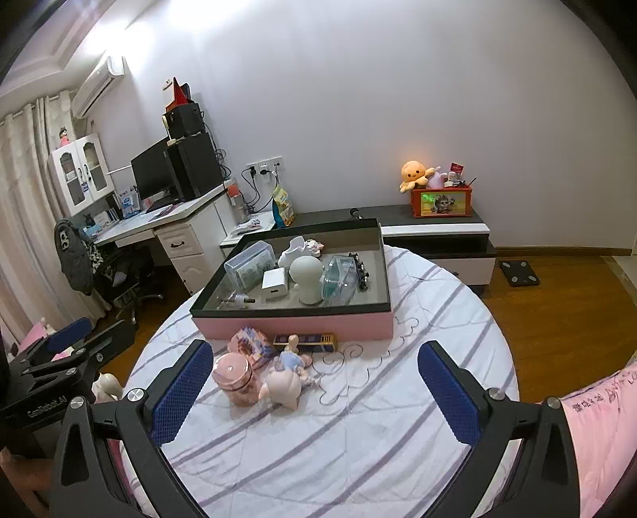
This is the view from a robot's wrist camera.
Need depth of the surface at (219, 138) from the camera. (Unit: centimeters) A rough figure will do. 135
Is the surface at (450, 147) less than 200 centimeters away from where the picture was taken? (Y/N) Y.
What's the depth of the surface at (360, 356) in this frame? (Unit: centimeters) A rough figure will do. 28
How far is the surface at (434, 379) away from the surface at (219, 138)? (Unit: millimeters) 1704
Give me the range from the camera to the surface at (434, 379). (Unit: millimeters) 88
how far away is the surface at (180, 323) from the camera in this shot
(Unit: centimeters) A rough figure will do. 39
